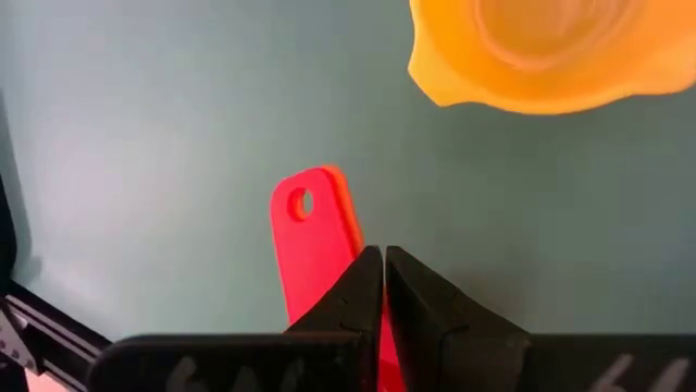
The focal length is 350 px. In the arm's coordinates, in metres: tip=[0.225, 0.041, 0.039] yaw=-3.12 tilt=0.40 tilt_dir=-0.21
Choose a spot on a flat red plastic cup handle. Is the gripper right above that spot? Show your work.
Flat red plastic cup handle: pixel (315, 234)
Spot straight below the gripper: (417, 217)
Offset right in the image ~ -0.021 m
Offset up in the image ~ 0.007 m, after correcting for the viewing angle (in raw pixels, the point is below the landing spot)
Image right, in the arm's axes = (cos(yaw), sin(yaw)) = (cos(-3.12), sin(-3.12)) = (-1.000, -0.022)
Image up, in the arm's axes = (-sin(yaw), cos(yaw)) = (0.022, -1.000)
Move = offset right * image right + offset up * image up = -0.021 * (-1.000, -0.022) + 0.007 * (0.022, -1.000) = (0.021, -0.007) m
Target = tip + move = (0.225, 0.041) + (0.021, -0.007) = (0.246, 0.034) m
Distance to move = sqrt(0.021**2 + (-0.007)**2) = 0.022 m
Lined up (within 0.02 m)? 0.022 >= 0.02, so no
